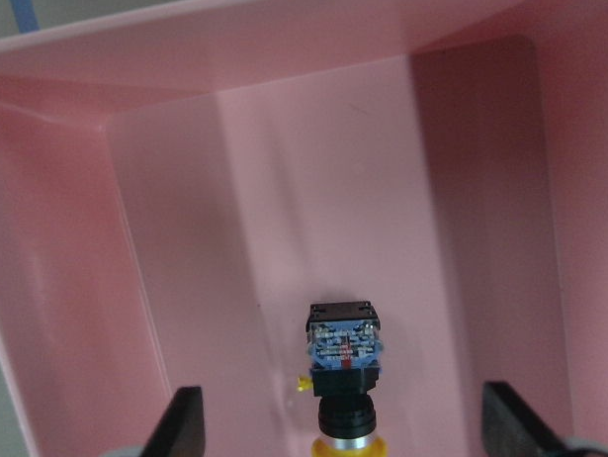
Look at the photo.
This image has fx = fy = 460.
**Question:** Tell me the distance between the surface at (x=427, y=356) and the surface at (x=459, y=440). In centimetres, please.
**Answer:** 5.4cm.

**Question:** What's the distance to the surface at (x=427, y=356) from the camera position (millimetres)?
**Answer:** 249mm.

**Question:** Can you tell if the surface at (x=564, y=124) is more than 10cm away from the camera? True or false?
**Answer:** True.

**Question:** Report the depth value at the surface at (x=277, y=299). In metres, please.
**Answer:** 0.244m.

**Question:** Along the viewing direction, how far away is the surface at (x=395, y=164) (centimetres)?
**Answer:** 23.3cm.

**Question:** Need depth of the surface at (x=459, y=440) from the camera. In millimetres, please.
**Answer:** 257mm.

